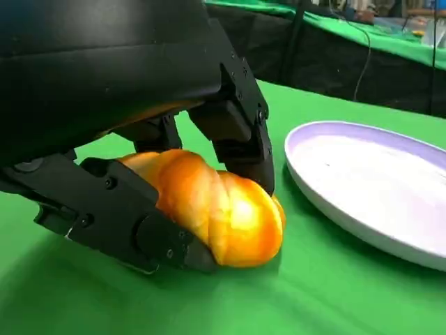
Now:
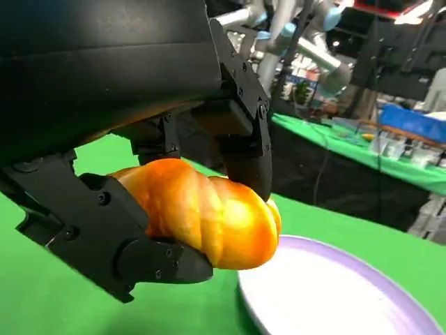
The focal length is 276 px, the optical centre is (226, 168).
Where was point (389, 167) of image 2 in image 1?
[445, 61]
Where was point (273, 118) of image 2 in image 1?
[304, 17]
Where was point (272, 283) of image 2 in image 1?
[323, 167]
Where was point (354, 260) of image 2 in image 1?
[416, 143]
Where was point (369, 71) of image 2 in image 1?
out of view
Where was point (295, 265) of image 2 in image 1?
[346, 151]
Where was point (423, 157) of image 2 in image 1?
out of view
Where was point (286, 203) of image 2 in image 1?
[328, 101]
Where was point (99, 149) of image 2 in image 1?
hidden
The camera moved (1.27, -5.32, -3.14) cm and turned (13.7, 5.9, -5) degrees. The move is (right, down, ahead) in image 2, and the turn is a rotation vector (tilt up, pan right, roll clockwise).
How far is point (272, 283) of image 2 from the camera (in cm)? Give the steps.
In image 1: (323, 167)
Lens distortion: small
With the camera's turn undone = (323, 167) rotated by (-13.7, -5.9, 5) degrees = (291, 241)
Parallax in y = 241 − 283 = -42 px
Pixels from centre = 241 − 168 = 73 px
Depth = (focal length × move down − pixels from centre × move ahead) / parallax = (276 × (-5.32) − 73 × (-3.14)) / (-42) = (-1468.32 − (-229.22)) / (-42) = -1239.1 / (-42) = 29.5 cm
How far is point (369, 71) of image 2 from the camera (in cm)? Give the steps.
In image 1: out of view, so can't triangulate
Estimated depth ≈ 226.2 cm
